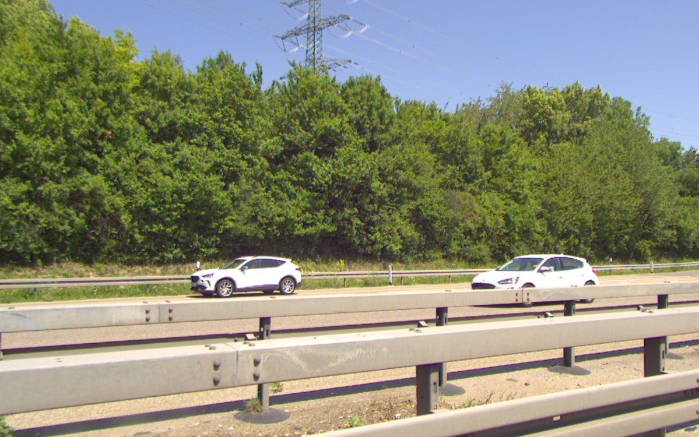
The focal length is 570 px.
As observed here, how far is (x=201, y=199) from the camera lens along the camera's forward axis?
2900 cm

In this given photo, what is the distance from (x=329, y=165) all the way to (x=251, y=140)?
4.70 metres

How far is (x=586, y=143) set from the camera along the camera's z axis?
184ft

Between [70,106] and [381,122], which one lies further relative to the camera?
[381,122]

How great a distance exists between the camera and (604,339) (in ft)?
11.9

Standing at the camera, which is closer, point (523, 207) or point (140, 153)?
point (140, 153)

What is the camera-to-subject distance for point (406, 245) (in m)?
38.1

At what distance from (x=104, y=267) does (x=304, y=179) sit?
1244cm

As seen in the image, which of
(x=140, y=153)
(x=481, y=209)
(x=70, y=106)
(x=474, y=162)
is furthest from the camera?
(x=474, y=162)

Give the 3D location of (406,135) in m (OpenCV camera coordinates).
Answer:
(4.10, -5.78, 41.88)

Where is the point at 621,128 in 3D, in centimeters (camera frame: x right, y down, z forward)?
(2625, -836, 5638)

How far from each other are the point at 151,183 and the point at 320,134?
39.2 ft

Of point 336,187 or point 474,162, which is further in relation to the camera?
point 474,162

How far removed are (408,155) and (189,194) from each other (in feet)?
52.6

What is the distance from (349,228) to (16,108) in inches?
715

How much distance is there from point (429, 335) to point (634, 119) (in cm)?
6115

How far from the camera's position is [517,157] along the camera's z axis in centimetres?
4811

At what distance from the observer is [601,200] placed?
52524 millimetres

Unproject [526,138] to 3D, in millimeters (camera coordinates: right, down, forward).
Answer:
(18768, -8127, 61840)

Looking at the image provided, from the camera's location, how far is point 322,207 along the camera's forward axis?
3385 centimetres

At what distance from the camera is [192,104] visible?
1224 inches

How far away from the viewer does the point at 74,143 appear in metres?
25.2

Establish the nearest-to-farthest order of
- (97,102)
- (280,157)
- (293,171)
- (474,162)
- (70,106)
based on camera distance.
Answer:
1. (70,106)
2. (97,102)
3. (293,171)
4. (280,157)
5. (474,162)
